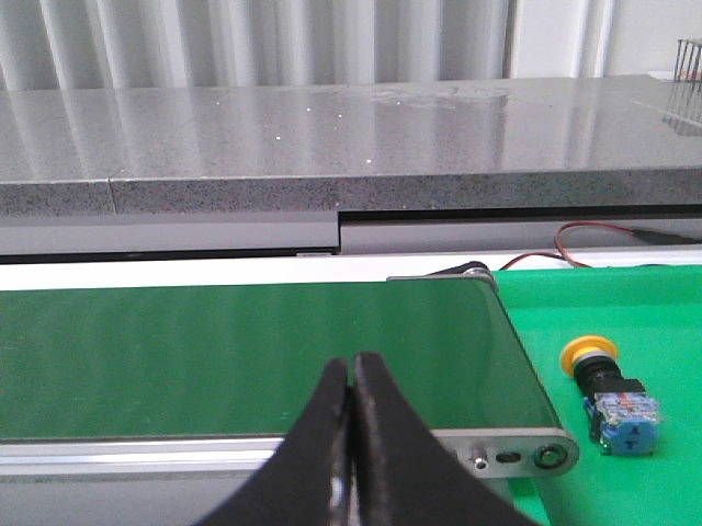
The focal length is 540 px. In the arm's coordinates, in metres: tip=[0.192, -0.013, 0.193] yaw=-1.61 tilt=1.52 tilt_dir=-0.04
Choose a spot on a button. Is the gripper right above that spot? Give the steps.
Button: pixel (608, 393)
Going straight down, the gripper lands: below the image
Error right in the image: about 0.148 m
Error up in the image: about 0.177 m
Image right, in the arm's axes = (cos(yaw), sin(yaw)) = (cos(-1.61), sin(-1.61)) = (-0.039, -0.999)
Image up, in the arm's axes = (-sin(yaw), cos(yaw)) = (0.999, -0.039)
Move = error right * image right + error up * image up = 0.148 * (-0.039, -0.999) + 0.177 * (0.999, -0.039) = (0.171, -0.155) m
New position = tip + move = (0.192, -0.013) + (0.171, -0.155) = (0.363, -0.168) m
Length of the move = sqrt(0.171^2 + (-0.155)^2) = 0.231 m
Lined up (within 0.02 m)? 0.231 >= 0.02, so no
